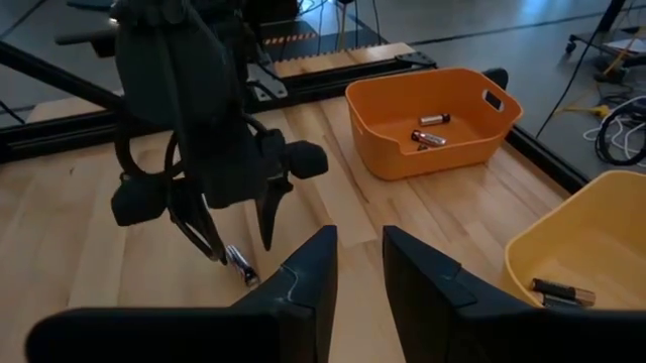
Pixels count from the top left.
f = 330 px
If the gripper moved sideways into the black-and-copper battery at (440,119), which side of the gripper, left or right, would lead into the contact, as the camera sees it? right
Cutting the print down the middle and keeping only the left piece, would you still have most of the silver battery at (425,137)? no
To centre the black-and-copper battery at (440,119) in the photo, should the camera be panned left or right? right
